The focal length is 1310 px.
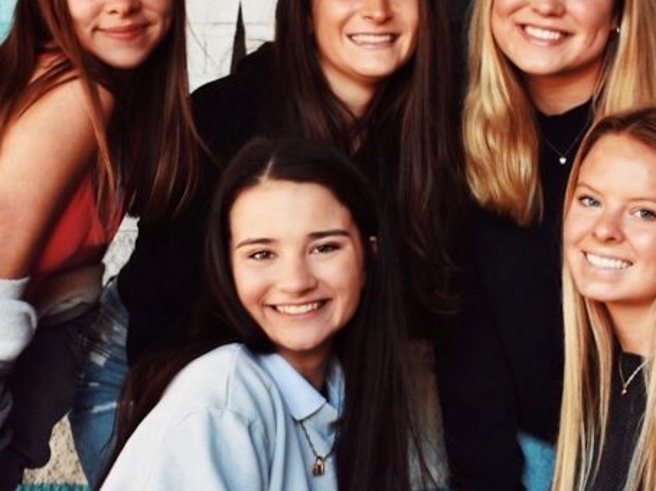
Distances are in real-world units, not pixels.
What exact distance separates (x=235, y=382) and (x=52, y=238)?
528mm

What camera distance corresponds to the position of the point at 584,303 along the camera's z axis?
90.2 inches

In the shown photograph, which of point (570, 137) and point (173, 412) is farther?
point (570, 137)

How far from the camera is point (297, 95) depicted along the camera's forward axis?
2.69 metres

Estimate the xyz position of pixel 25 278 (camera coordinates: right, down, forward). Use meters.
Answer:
(-0.56, 0.06, 2.50)

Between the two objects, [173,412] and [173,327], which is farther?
[173,327]

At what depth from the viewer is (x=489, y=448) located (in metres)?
2.67

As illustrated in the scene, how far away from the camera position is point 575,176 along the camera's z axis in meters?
2.28

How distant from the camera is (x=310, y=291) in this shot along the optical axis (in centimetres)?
235

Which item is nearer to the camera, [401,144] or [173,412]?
[173,412]

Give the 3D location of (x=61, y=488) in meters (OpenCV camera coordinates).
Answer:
(-0.66, 0.61, 3.37)

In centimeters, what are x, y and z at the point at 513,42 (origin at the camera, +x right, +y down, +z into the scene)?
(36, -40, 255)

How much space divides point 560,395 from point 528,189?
1.37 ft

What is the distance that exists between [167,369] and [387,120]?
0.71 metres

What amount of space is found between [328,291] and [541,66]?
0.61 m

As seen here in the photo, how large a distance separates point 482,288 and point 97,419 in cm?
87

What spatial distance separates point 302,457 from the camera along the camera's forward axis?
7.67 ft

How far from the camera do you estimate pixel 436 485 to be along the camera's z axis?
2871 mm

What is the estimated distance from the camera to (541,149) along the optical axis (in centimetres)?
264

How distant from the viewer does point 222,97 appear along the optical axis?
2.81 metres

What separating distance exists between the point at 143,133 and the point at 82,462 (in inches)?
29.9
